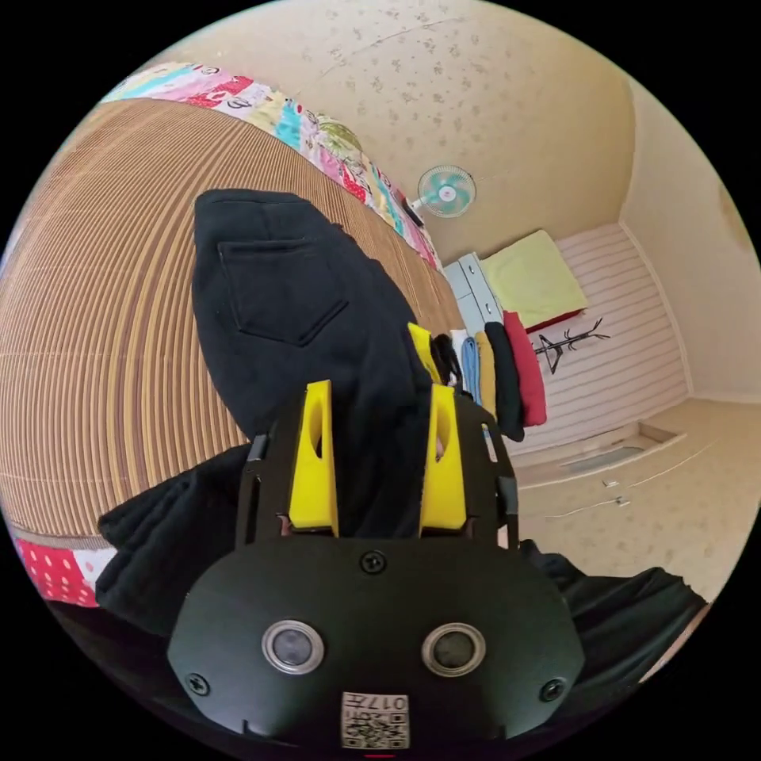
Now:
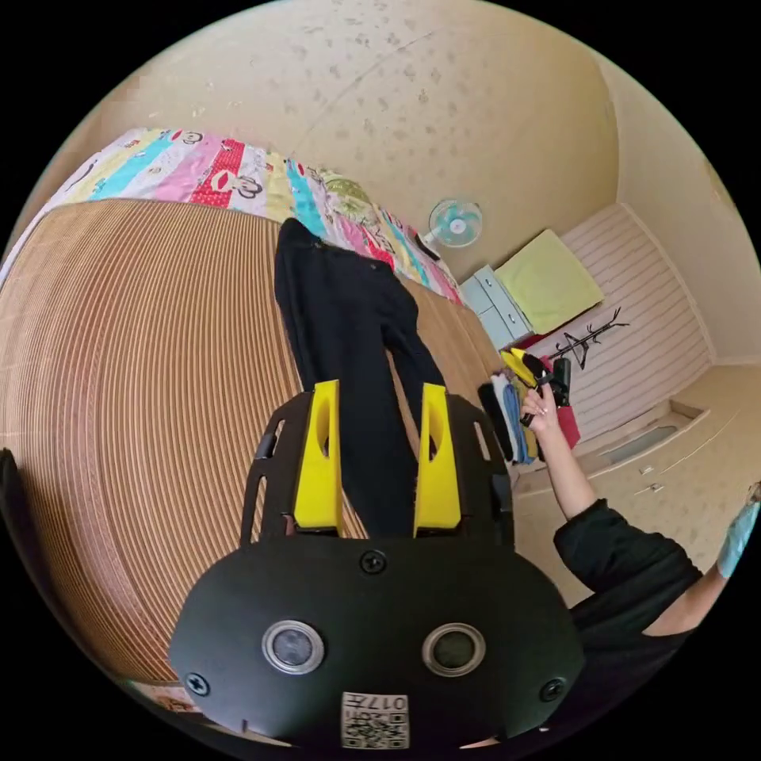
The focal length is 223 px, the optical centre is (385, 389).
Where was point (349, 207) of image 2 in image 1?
[334, 144]
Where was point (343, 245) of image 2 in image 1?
[316, 166]
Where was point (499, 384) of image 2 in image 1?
[458, 338]
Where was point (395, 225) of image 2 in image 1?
[383, 181]
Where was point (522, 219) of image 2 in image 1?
[518, 213]
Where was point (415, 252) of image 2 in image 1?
[397, 208]
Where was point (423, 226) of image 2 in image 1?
[413, 191]
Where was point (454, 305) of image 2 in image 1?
[427, 265]
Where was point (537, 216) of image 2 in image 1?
[533, 214]
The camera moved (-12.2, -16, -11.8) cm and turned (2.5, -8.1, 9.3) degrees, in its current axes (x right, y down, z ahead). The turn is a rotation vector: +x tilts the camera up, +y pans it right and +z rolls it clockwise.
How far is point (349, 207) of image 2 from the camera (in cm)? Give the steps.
Match in image 1: (334, 144)
Lens distortion: too large to triangulate
Depth ≈ 75.2 cm
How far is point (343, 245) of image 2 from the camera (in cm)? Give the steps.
Match in image 1: (316, 166)
Lens distortion: too large to triangulate
Depth ≈ 60.8 cm
